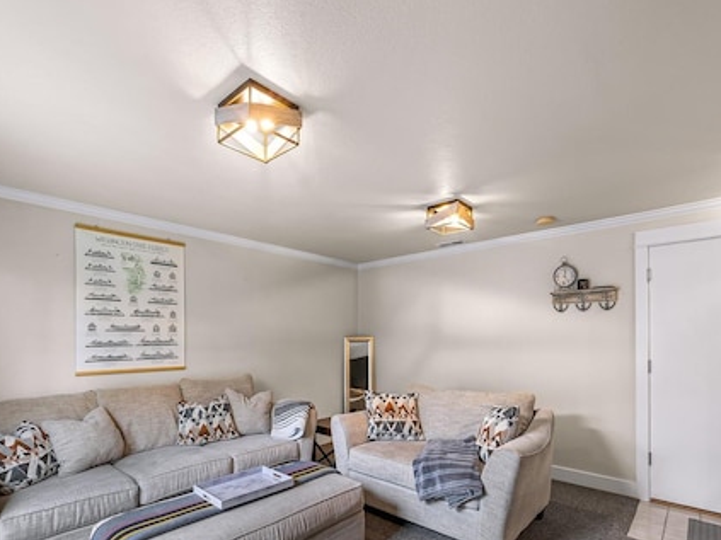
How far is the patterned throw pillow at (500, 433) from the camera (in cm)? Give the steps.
Endpoints: (477, 445), (519, 408)
True size ≈ 37.9 cm
Size in pixels = sqrt((519 - 477)^2 + (445 - 408)^2) = 56 px
Focal length ≈ 410 px
Depth = focal length * true size / size in pixels = 410 * 37.9 / 56 = 277.5 cm
